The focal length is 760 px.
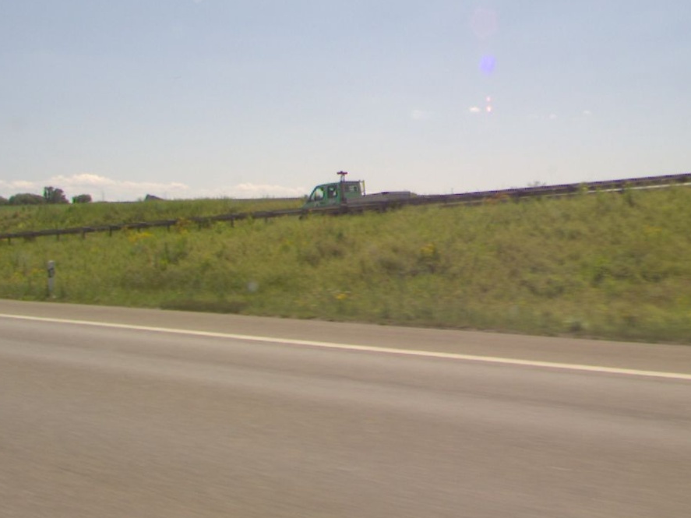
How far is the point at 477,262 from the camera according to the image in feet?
73.8

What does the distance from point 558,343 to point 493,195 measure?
17.0 m

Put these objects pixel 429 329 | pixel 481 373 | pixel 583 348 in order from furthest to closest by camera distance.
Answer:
1. pixel 429 329
2. pixel 583 348
3. pixel 481 373

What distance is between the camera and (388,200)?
3102cm

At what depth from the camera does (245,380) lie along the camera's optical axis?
9040mm

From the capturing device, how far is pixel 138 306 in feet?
66.5

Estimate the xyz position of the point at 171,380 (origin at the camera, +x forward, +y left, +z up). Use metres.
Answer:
(9.08, 1.88, -1.30)

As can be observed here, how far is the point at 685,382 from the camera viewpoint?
8.07 meters

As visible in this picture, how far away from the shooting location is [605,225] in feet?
72.2

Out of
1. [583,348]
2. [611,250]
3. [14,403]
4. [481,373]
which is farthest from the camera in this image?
[611,250]

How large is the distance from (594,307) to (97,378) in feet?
31.1

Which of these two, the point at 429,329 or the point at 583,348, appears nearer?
the point at 583,348

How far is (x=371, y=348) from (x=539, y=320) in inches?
156

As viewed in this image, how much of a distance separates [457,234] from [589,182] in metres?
5.34

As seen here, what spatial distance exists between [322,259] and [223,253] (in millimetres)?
5626

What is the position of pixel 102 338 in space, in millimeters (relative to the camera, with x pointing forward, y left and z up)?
(13467, 3856, -1235)

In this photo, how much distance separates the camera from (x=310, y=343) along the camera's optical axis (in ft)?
40.4

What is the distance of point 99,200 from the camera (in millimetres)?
67119

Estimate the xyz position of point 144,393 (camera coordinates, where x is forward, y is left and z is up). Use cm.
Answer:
(834, 199, -131)

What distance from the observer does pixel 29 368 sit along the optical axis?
10344 mm

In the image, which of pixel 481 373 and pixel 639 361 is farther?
pixel 639 361

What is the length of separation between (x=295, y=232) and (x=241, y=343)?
18625 mm

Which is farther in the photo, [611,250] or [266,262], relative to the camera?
[266,262]
